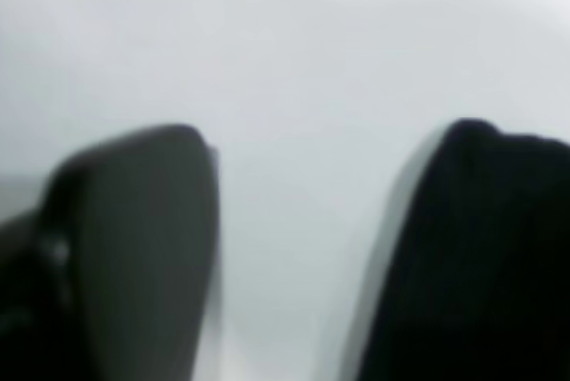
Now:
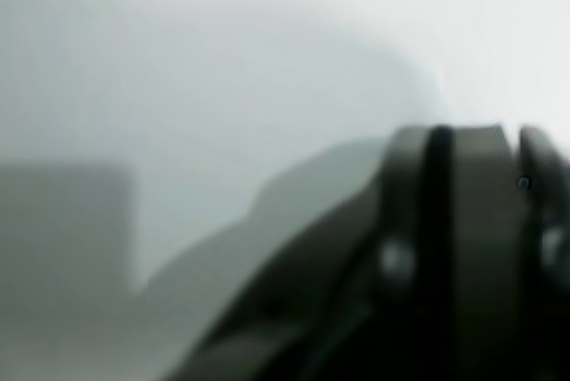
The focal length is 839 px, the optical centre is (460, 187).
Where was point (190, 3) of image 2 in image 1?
[224, 97]
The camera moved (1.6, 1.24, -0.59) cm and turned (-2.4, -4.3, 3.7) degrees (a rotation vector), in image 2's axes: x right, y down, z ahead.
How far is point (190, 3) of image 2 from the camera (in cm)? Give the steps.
In image 1: (224, 97)
Lens distortion: small
With the camera's turn undone = (224, 97) rotated by (2.4, 4.3, -3.7) degrees = (283, 76)
Disparity in x = 283 - 190 = 93 px
Pixels from centre = 283 - 460 = -177 px
Depth = (focal length * move right - pixels from centre * move ahead) / disparity = (839 * 1.6 - (-177) * (-0.59)) / 93 = (1342.4 - 104.43) / 93 = 1237.97 / 93 = 13.3 cm
